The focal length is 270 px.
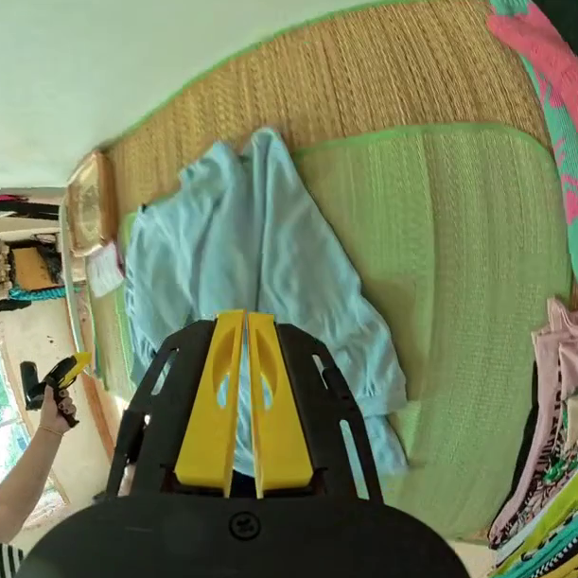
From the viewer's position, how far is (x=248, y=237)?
1.574ft

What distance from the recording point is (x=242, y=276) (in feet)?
1.630

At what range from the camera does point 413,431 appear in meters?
0.366

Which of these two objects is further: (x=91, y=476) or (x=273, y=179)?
(x=91, y=476)

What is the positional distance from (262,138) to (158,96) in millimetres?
361

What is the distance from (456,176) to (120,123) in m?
0.808

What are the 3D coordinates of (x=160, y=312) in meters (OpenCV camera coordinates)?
(-0.327, 0.056, 0.625)

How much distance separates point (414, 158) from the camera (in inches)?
12.94

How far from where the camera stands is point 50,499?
5.707 ft

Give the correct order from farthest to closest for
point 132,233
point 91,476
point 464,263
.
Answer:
point 91,476 > point 132,233 > point 464,263

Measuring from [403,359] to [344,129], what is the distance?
351 mm

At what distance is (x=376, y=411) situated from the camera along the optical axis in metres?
0.379

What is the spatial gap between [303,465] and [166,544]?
0.038m

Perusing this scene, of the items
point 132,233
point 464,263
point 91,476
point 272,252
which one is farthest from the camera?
point 91,476

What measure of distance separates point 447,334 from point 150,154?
2.480 feet

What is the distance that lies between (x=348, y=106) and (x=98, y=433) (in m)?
3.766

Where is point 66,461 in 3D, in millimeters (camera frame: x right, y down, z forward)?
(-2617, 2024, 2008)

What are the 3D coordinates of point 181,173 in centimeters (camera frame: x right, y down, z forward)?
(-22.7, -25.9, 52.9)

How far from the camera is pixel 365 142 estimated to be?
1.177 ft

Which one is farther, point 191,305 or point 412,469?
point 191,305

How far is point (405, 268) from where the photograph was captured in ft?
1.179

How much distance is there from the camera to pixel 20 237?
1479mm
